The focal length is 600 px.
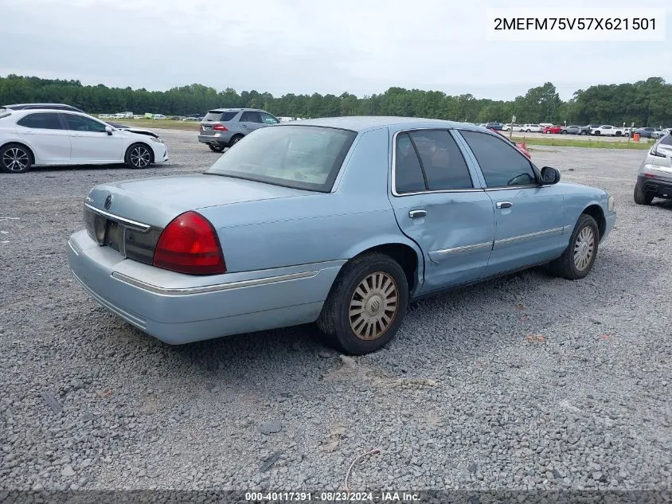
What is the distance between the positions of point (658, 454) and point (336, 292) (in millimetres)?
1919

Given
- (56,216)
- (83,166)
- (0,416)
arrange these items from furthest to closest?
(83,166) > (56,216) > (0,416)

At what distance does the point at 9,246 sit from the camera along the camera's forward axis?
6.53 metres

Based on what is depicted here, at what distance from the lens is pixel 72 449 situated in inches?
113

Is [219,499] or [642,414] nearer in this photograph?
[219,499]

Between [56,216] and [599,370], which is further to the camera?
[56,216]

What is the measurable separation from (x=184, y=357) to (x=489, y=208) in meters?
2.55

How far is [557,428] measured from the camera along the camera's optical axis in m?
3.15

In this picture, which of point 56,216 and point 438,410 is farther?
point 56,216

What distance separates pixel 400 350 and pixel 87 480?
216 centimetres

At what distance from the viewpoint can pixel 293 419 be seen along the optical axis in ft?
10.5

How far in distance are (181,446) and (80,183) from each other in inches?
402

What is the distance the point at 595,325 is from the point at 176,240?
3.30m

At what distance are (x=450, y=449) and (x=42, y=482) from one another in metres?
1.88

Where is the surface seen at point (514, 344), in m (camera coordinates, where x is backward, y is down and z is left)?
(-4.30, 0.66, -1.28)

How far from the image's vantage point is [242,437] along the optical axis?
3.03 m

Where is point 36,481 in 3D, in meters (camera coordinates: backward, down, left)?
(-2.64, 1.01, 1.31)

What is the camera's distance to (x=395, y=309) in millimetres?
4113

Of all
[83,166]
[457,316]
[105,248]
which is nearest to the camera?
[105,248]

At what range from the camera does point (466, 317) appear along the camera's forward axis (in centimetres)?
482

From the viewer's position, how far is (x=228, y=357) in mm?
3932

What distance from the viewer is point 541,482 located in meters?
2.72

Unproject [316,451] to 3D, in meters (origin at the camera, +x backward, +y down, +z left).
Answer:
(-2.92, 0.97, 0.09)
